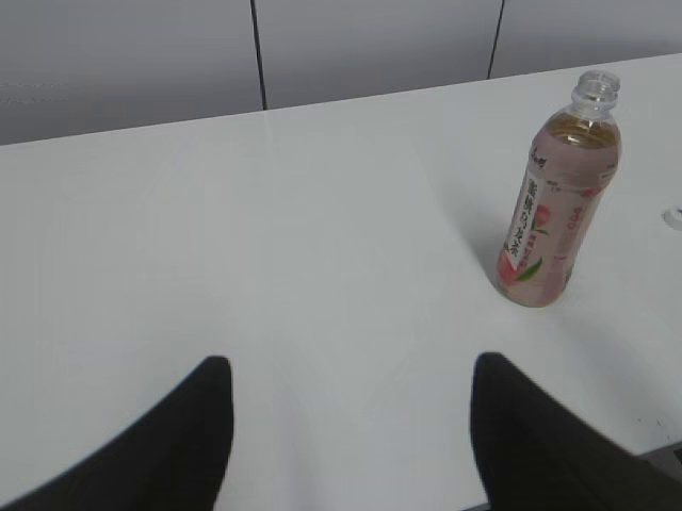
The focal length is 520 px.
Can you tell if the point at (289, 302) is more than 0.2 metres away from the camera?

Yep

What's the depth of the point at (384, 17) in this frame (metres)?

0.703 metres

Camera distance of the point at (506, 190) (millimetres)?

552 millimetres

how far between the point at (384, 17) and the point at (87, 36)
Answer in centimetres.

37.1 centimetres

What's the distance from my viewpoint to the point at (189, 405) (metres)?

0.092 metres

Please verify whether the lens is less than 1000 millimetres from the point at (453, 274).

Yep

